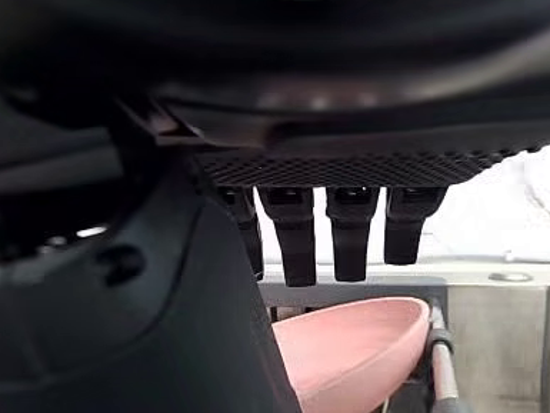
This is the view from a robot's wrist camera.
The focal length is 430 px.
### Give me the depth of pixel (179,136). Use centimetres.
~6.4 cm

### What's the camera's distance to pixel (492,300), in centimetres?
~28.5 cm

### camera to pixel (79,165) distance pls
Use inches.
~2.3 in

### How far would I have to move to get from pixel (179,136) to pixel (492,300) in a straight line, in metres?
~0.288 m

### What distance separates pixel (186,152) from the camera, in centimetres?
~6.6 cm

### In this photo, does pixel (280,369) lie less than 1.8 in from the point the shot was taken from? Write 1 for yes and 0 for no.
0

